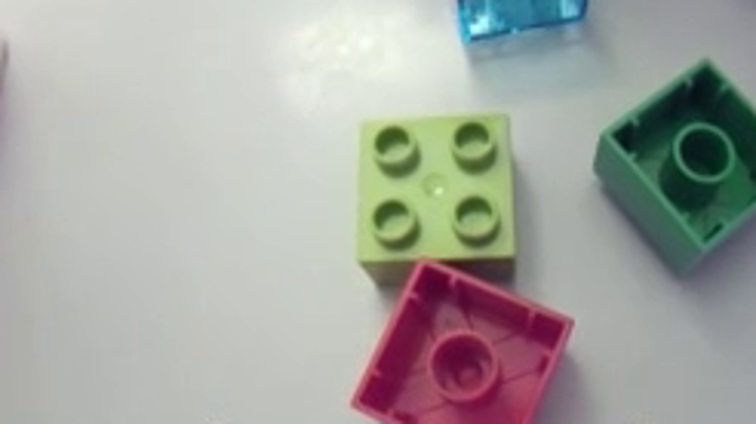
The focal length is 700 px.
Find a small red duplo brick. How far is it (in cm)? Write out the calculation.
Pixel: (468, 351)
Edges: (384, 329), (538, 399)
Size in pixels = √((538 - 384)² + (399 - 329)²) = 169 px
Actual size ≈ 3.2 cm
Depth = focal length · actual size / size in pixels = 700 · 3.2 / 169 = 13.3 cm
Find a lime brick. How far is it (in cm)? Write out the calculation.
Pixel: (434, 167)
Edges: (362, 200), (512, 195)
Size in pixels = √((512 - 362)² + (200 - 195)²) = 150 px
Actual size ≈ 3.0 cm
Depth = focal length · actual size / size in pixels = 700 · 3.0 / 150 = 14.0 cm
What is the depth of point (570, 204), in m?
0.155
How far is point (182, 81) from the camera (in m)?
0.178
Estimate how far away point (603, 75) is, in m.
0.162
